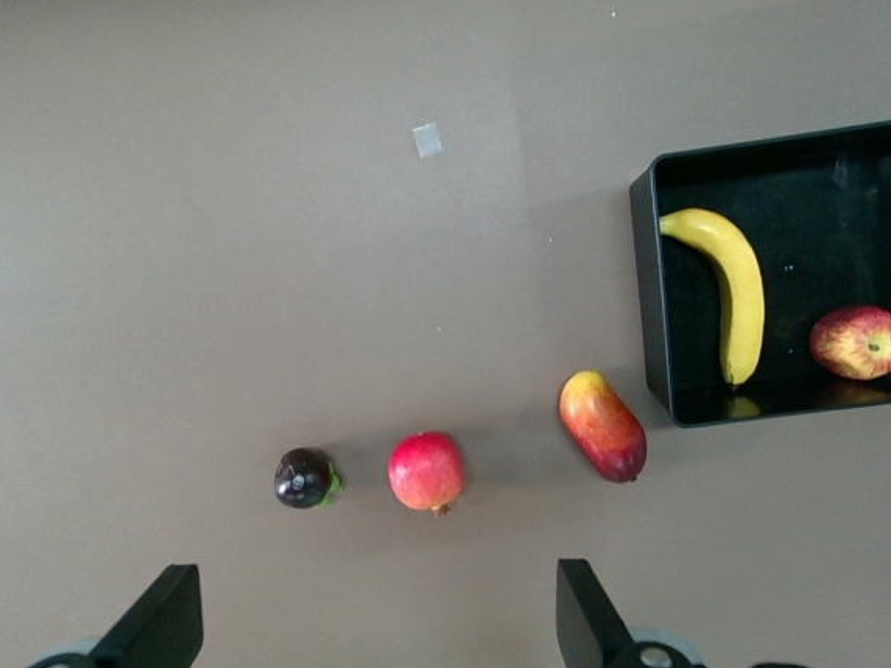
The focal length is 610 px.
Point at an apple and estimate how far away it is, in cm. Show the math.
Position in the image: (860, 341)
Edge pixels: (860, 304), (860, 379)
Apparent size = 379 − 304 = 75 px
True size ≈ 7.1 cm
Depth = focal length × true size ÷ apparent size = 610 × 7.1 ÷ 75 = 57.7 cm
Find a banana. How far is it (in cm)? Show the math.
Position in the image: (704, 231)
Edge pixels: (693, 208), (758, 360)
Apparent size = √((758 − 693)² + (360 − 208)²) = 165 px
True size ≈ 16.4 cm
Depth = focal length × true size ÷ apparent size = 610 × 16.4 ÷ 165 = 60.6 cm
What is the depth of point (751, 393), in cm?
59.4
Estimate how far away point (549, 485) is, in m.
0.654
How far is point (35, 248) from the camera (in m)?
0.647
